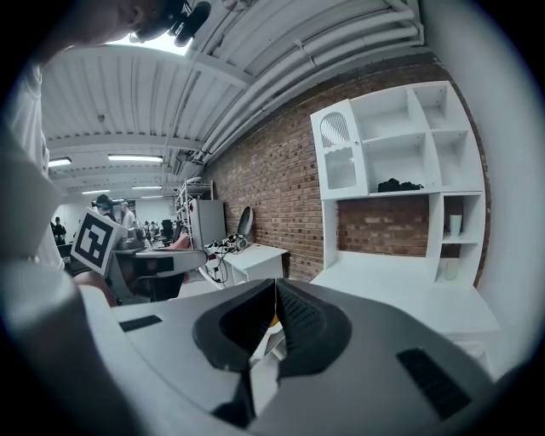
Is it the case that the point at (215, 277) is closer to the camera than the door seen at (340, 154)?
no
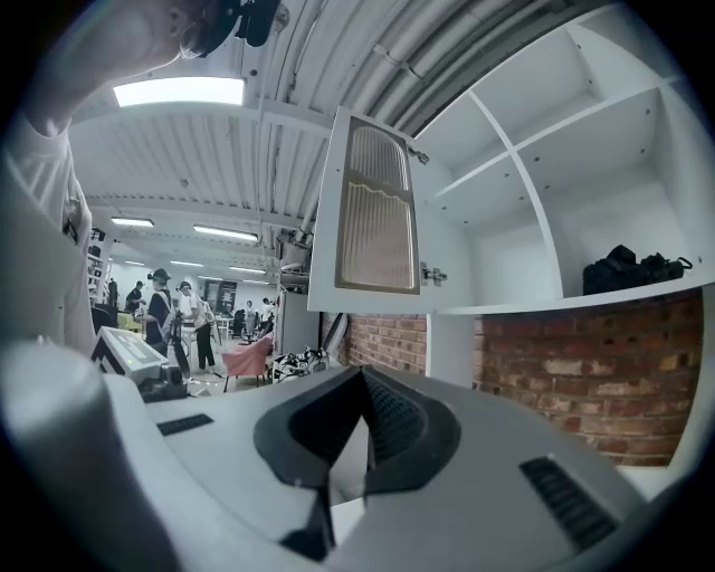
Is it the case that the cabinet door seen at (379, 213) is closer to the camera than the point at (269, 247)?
yes
